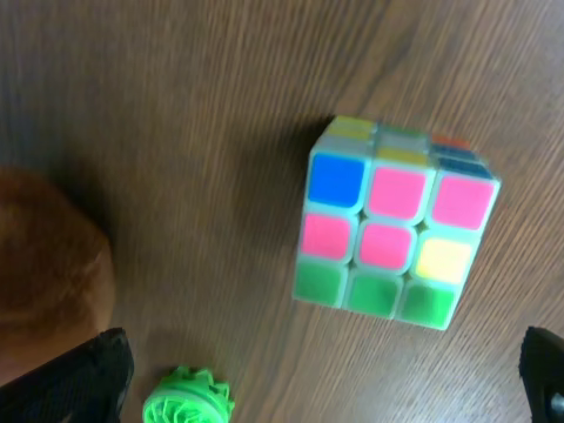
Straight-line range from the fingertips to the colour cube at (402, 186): 5.3 cm.
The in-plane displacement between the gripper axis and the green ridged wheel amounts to 7.3 cm to the left and 12.0 cm down.
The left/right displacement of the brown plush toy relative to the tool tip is 12.1 cm to the left.
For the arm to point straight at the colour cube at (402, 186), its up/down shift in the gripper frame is 3.0 cm up.
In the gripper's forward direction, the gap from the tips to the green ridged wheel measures 8.2 cm.
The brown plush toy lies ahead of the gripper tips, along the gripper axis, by 6.1 cm.
